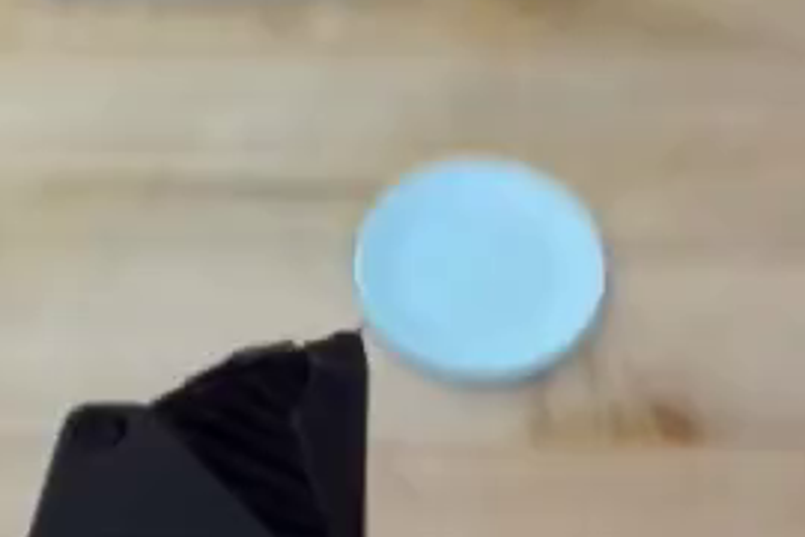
the light blue plate grasp width (inches) = 4.5
the light blue plate camera distance (inches) = 19.9
